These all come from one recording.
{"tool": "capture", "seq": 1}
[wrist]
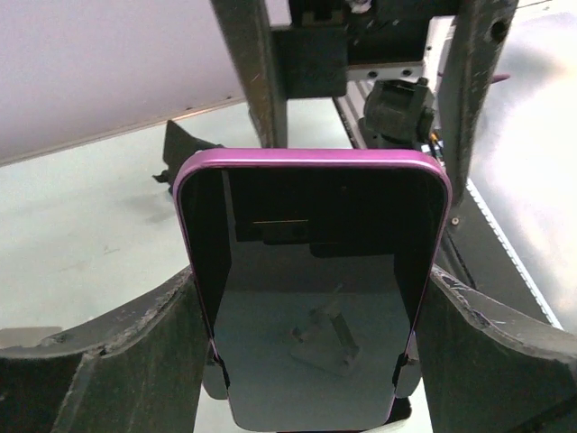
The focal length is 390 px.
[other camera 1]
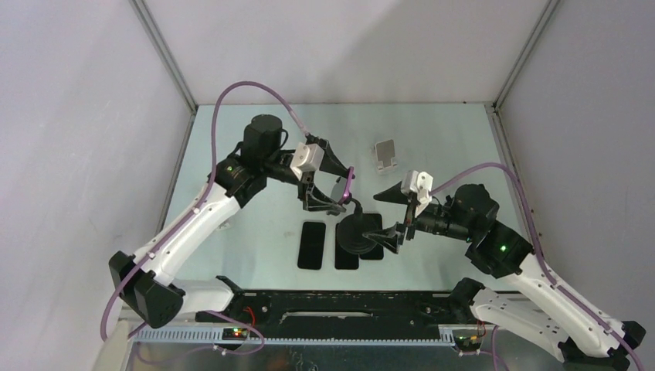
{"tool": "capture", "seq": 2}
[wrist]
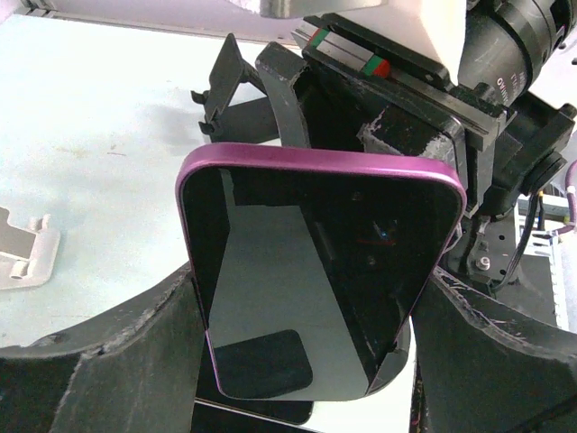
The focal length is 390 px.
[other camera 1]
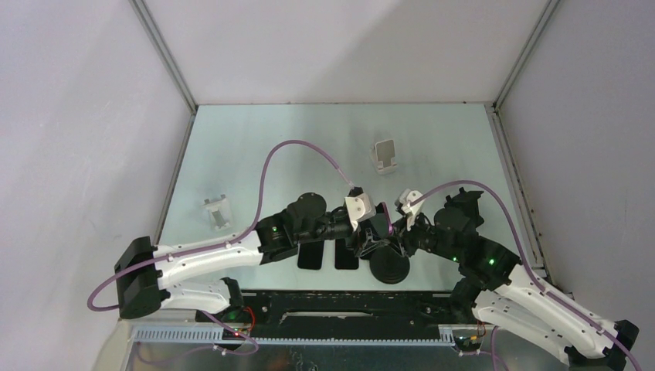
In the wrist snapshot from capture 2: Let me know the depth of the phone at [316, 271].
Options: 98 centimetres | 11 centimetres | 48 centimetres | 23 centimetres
11 centimetres
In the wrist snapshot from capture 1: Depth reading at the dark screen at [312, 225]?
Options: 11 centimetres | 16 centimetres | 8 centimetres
11 centimetres
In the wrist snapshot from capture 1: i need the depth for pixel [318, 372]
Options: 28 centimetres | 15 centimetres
15 centimetres
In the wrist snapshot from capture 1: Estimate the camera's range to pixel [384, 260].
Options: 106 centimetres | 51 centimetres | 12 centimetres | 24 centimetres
12 centimetres
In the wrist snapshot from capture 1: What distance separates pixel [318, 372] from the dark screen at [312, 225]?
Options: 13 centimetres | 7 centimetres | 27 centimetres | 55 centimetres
7 centimetres
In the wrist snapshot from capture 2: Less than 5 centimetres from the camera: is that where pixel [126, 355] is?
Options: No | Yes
No
